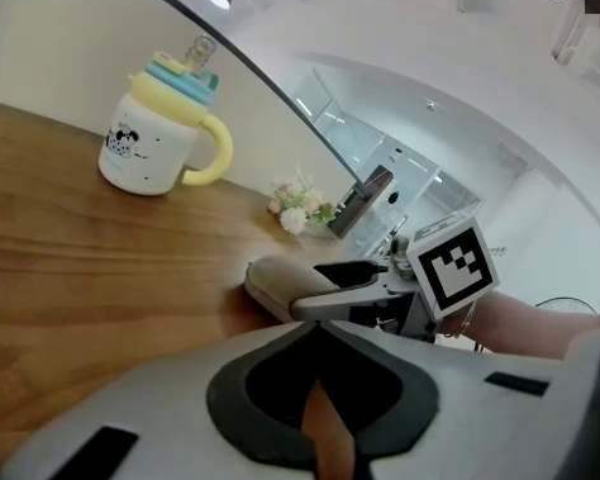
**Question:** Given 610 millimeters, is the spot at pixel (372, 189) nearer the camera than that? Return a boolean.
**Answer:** false

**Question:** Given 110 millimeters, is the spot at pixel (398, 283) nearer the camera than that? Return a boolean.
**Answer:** false

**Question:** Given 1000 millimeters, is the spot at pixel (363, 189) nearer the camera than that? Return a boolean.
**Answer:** false

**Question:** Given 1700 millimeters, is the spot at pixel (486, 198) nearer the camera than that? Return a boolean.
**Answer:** false

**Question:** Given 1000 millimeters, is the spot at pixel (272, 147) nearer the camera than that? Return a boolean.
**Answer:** true

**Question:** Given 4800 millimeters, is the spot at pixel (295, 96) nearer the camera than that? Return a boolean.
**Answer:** true

